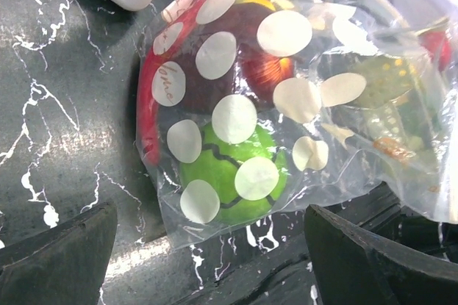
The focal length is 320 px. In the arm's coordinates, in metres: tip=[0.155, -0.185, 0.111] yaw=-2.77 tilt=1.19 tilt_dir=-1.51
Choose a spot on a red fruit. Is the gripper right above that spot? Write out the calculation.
Red fruit: pixel (434, 41)
Spot straight below the gripper: (123, 221)
Gap right in the picture ≈ 0.110 m
Gap up in the picture ≈ 0.100 m
Picture right, in the arm's axes = (cos(yaw), sin(yaw)) = (cos(-2.77), sin(-2.77)) = (-0.932, -0.363)
Picture up, in the arm's axes = (-sin(yaw), cos(yaw)) = (0.363, -0.932)
Move = gap right * picture right + gap up * picture up = 0.110 * (-0.932, -0.363) + 0.100 * (0.363, -0.932) = (-0.066, -0.133) m
Goal = tip + move = (0.155, -0.185) + (-0.066, -0.133) = (0.089, -0.318) m
Distance to move = sqrt((-0.066)^2 + (-0.133)^2) = 0.148 m
Lined up (within 0.02 m)? 0.148 >= 0.02, so no
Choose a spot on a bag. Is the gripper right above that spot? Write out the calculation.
Bag: pixel (303, 90)
Spot straight below the gripper: (123, 221)
Gap right in the picture ≈ 0.051 m
Gap up in the picture ≈ 0.070 m
Picture right, in the arm's axes = (cos(yaw), sin(yaw)) = (cos(-2.77), sin(-2.77)) = (-0.932, -0.363)
Picture up, in the arm's axes = (-sin(yaw), cos(yaw)) = (0.363, -0.932)
Move = gap right * picture right + gap up * picture up = 0.051 * (-0.932, -0.363) + 0.070 * (0.363, -0.932) = (-0.022, -0.084) m
Goal = tip + move = (0.155, -0.185) + (-0.022, -0.084) = (0.133, -0.269) m
Distance to move = sqrt((-0.022)^2 + (-0.084)^2) = 0.087 m
Lined up (within 0.02 m)? 0.087 >= 0.02, so no
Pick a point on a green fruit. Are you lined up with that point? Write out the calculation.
Green fruit: pixel (214, 167)
Spot straight below the gripper: (123, 221)
Gap right in the picture ≈ 0.031 m
Gap up in the picture ≈ 0.032 m
Picture right, in the arm's axes = (cos(yaw), sin(yaw)) = (cos(-2.77), sin(-2.77)) = (-0.932, -0.363)
Picture up, in the arm's axes = (-sin(yaw), cos(yaw)) = (0.363, -0.932)
Move = gap right * picture right + gap up * picture up = 0.031 * (-0.932, -0.363) + 0.032 * (0.363, -0.932) = (-0.017, -0.041) m
Goal = tip + move = (0.155, -0.185) + (-0.017, -0.041) = (0.138, -0.226) m
Distance to move = sqrt((-0.017)^2 + (-0.041)^2) = 0.044 m
Lined up (within 0.02 m)? 0.044 >= 0.02, so no
